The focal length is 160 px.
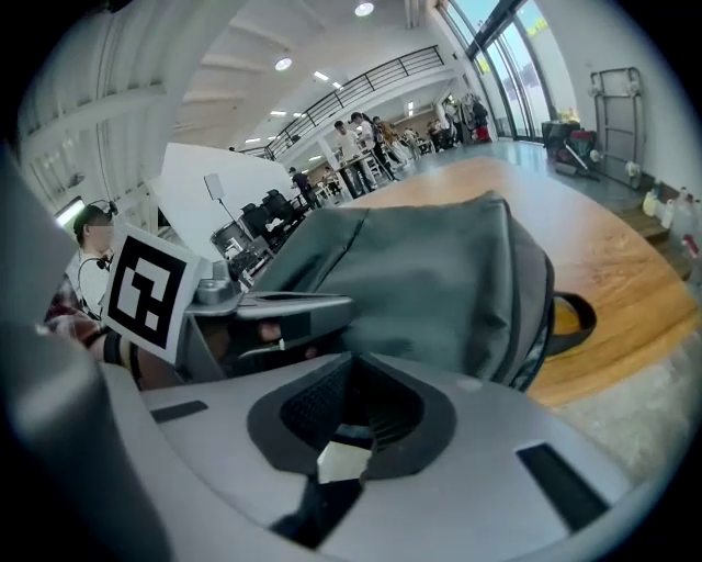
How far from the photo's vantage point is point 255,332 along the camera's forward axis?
0.095 meters

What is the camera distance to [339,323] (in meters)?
0.134

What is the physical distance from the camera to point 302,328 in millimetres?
110

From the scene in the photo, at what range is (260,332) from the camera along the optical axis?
96mm

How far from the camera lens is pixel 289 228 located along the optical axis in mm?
3399

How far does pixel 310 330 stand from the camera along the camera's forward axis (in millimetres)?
114
